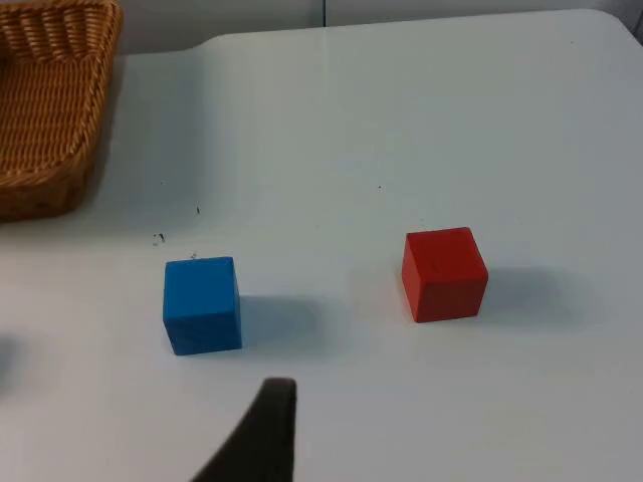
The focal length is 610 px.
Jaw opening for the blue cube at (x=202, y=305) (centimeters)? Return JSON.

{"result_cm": 5.2}

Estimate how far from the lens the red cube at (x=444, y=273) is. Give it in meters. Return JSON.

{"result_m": 0.435}

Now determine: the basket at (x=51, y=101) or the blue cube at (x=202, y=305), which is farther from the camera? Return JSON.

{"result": "basket"}

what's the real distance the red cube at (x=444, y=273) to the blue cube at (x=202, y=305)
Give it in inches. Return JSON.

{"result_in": 6.7}

